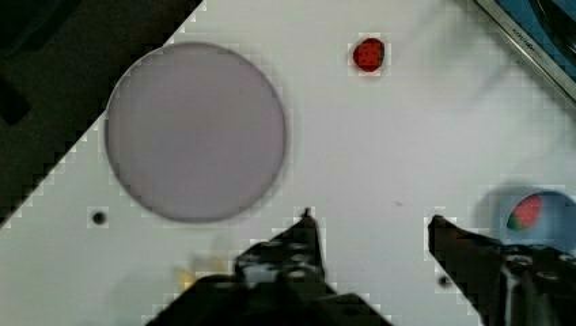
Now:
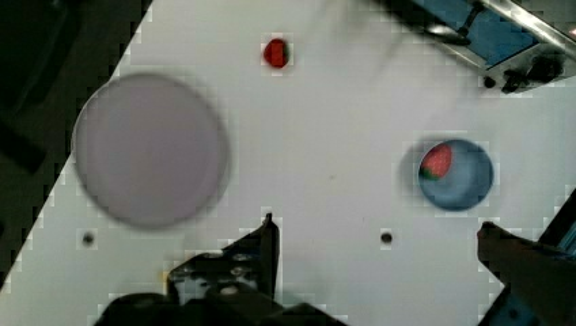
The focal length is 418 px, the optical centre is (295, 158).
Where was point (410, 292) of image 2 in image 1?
hidden
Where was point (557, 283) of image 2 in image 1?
on the gripper
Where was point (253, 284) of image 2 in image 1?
on the gripper
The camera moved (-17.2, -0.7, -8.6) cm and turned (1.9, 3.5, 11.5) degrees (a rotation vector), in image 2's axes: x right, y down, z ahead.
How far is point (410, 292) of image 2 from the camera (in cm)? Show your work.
Same point in image 1: hidden, so can't triangulate
Depth by eye: about 58.8 cm
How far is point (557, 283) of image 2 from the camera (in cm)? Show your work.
Same point in image 1: it moves with the camera, so can't triangulate
Depth by eye: about 12.0 cm
